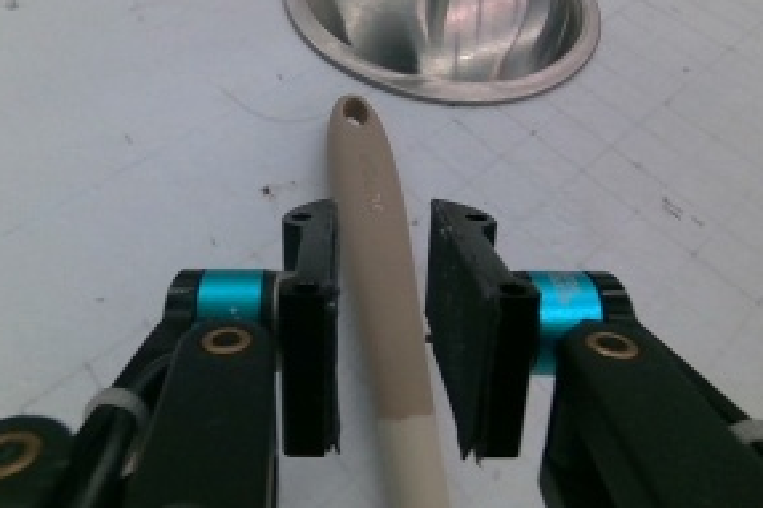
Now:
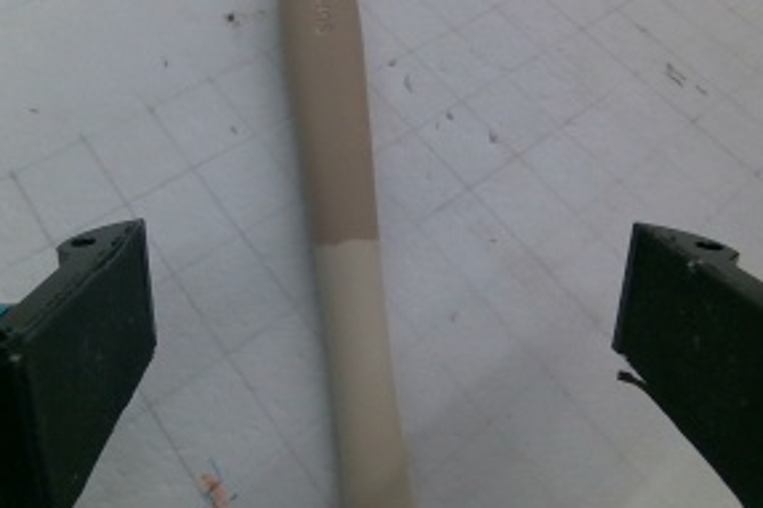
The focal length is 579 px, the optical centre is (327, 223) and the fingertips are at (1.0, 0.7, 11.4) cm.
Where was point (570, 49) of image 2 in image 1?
[574, 192]
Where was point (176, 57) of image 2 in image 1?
[222, 234]
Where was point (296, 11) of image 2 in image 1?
[347, 188]
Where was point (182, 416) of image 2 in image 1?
out of view
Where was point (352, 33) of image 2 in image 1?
[398, 206]
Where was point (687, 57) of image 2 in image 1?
[680, 188]
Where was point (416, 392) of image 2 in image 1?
out of view
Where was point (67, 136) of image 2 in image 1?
[133, 323]
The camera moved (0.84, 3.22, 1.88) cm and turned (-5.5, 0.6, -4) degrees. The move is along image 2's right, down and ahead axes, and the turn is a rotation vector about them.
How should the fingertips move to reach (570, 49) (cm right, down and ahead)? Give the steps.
Same point in image 1: (574, 192)
Lens distortion: small
Without the rotation = (574, 192) rotated by (5.5, -0.6, 4) degrees = (572, 153)
Parallax in y = 153 − 49 = 104 px
Pixels from centre = 153 − 223 = -70 px
Depth = (focal length × move down − pixels from centre × move ahead) / parallax = (579 × 3.22 − (-70) × 1.88) / 104 = (1864.38 − (-131.6)) / 104 = 1995.98 / 104 = 19.2 cm
Right of the camera = (x − centre x) × depth / focal length = (570 − 327) × 19.2 / 579 = 8.1 cm
Down from the camera = (y − centre y) × depth / focal length = (49 − 223) × 19.2 / 579 = -5.8 cm
From the fingertips = (right, down, depth) − fingertips = (8.1, -5.8, 19.2) − (1.0, 0.7, 11.4) = (7.1, -6.5, 7.8) cm
Is that point where the fingertips would close? no
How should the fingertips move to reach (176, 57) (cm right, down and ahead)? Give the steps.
Same point in image 1: (222, 234)
Lens distortion: small
Without the rotation = (222, 234) rotated by (5.5, -0.6, 4) degrees = (217, 171)
Parallax in y = 171 − 57 = 114 px
Pixels from centre = 171 − 223 = -52 px
Depth = (focal length × move down − pixels from centre × move ahead) / parallax = (579 × 3.22 − (-52) × 1.88) / 114 = (1864.38 − (-97.76)) / 114 = 1962.14 / 114 = 17.2 cm
Right of the camera = (x − centre x) × depth / focal length = (176 − 327) × 17.2 / 579 = -4.5 cm
Down from the camera = (y − centre y) × depth / focal length = (57 − 223) × 17.2 / 579 = -4.9 cm
From the fingertips = (right, down, depth) − fingertips = (-4.5, -4.9, 17.2) − (1.0, 0.7, 11.4) = (-5.5, -5.6, 5.8) cm
Is that point where the fingertips would close? no
